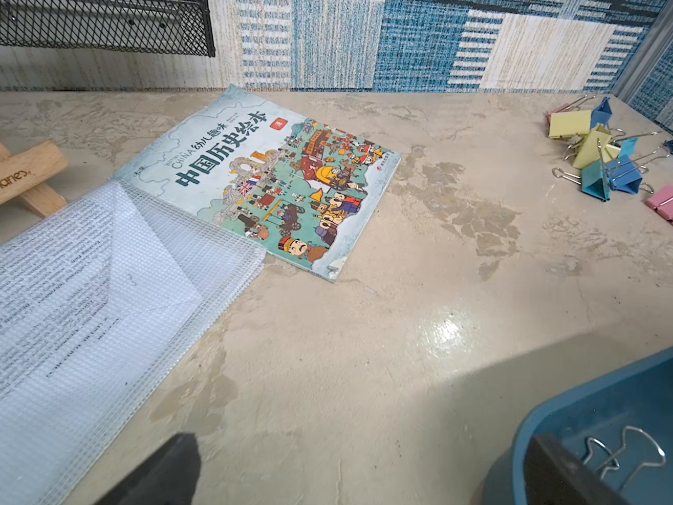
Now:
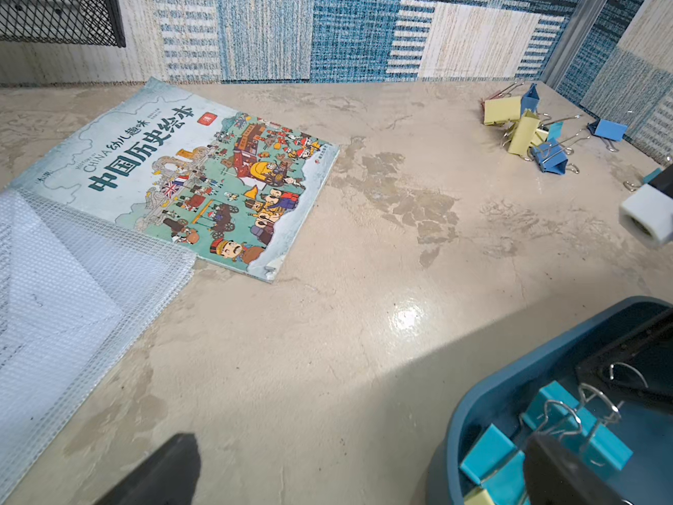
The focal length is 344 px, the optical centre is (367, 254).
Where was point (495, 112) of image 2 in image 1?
[562, 125]
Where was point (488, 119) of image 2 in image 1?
[554, 132]
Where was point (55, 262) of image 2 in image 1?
[147, 247]
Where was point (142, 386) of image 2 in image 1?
[216, 367]
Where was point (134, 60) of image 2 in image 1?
[216, 68]
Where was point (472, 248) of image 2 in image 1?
[533, 263]
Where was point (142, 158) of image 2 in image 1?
[221, 158]
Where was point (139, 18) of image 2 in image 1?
[224, 31]
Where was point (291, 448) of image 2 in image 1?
[348, 442]
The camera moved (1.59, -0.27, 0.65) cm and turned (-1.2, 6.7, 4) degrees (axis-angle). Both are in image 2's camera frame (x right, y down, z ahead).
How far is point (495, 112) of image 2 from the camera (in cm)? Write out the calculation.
Match in image 1: (562, 125)
Lens distortion: small, but non-square pixels can throw off triangulation
Depth ≈ 52.0 cm
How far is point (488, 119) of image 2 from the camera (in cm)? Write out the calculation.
Match in image 1: (554, 132)
Lens distortion: small, but non-square pixels can throw off triangulation
Depth ≈ 52.5 cm
